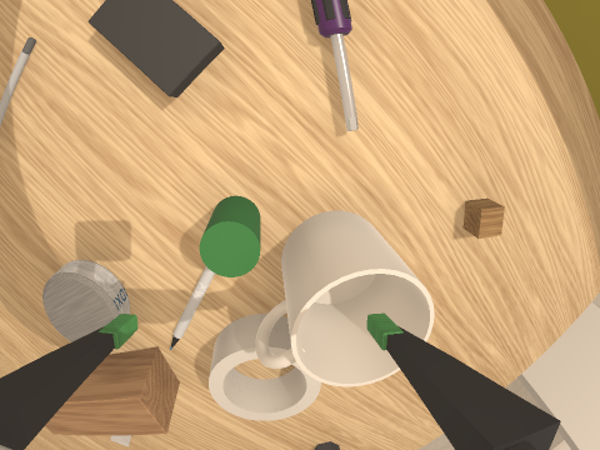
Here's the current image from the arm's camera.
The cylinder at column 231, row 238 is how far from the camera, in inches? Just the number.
8
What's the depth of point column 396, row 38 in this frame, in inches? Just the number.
9
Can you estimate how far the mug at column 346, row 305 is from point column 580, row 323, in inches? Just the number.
62
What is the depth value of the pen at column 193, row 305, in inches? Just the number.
11
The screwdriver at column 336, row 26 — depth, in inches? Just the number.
8
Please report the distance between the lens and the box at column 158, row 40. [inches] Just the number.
8
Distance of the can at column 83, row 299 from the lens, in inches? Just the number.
10
